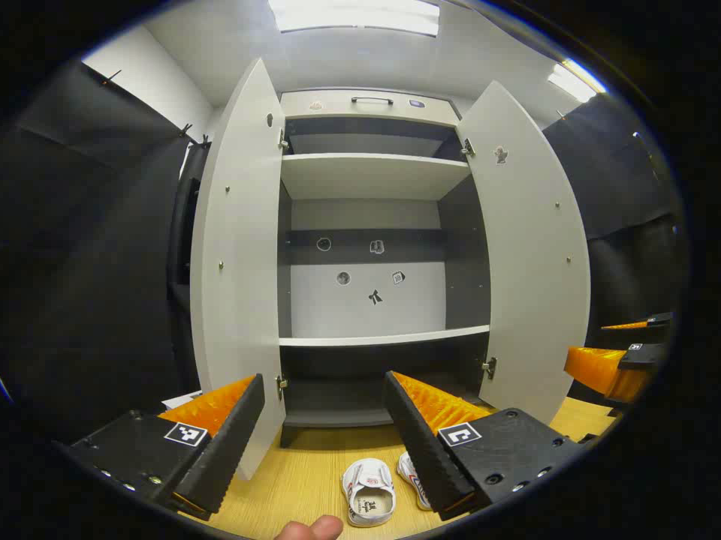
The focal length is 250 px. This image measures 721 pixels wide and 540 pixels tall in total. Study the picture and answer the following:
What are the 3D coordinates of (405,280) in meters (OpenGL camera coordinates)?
(0.138, -0.035, -0.730)

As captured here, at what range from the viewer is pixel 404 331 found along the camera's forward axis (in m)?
0.720

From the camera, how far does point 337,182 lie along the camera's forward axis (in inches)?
24.57

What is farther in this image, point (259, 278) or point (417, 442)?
point (259, 278)

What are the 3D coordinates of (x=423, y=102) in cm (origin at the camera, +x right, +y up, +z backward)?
(22.1, 59.0, -55.5)

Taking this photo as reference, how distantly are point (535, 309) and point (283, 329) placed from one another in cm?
53.2

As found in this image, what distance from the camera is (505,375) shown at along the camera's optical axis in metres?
0.385

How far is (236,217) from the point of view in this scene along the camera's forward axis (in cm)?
26.0

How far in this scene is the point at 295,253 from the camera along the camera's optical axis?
69.2cm

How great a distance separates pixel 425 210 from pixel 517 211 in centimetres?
39.6

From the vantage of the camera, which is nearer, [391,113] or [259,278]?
[259,278]

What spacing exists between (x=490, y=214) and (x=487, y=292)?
200mm

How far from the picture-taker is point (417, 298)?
0.732 m

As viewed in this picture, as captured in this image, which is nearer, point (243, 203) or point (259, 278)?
point (243, 203)

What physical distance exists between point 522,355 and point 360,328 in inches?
18.49

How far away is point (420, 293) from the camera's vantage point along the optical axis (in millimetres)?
734

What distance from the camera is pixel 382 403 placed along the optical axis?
18.95 inches
